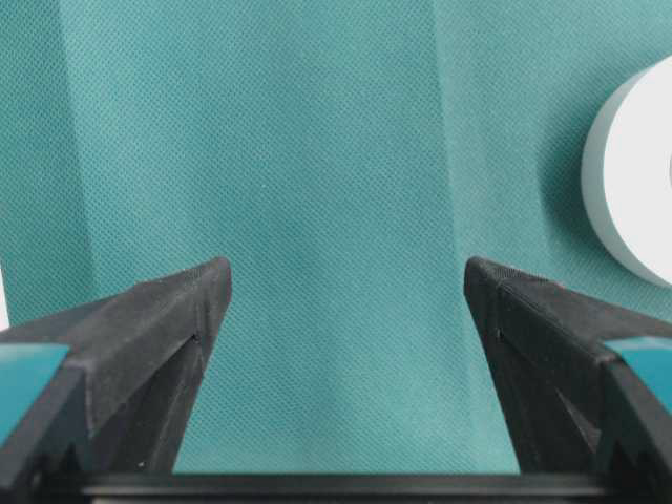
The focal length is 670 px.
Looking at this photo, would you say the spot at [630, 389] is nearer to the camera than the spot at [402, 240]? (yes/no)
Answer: Yes.
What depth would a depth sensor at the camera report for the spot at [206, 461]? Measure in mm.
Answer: 214 mm.
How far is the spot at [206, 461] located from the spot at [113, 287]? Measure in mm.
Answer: 63 mm.
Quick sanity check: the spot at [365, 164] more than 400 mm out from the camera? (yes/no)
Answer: No.
